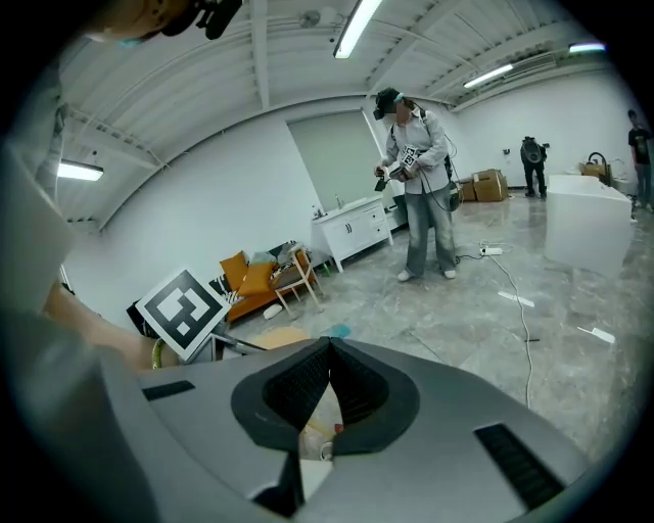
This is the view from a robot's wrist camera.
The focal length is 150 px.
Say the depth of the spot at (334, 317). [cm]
~132.8 cm
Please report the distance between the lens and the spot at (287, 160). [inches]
~80.8 in
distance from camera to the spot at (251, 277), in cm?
~177.7 cm
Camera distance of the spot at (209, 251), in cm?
~200.6 cm
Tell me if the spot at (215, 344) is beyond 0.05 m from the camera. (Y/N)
Y
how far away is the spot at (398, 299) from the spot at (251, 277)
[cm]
~164.3 cm
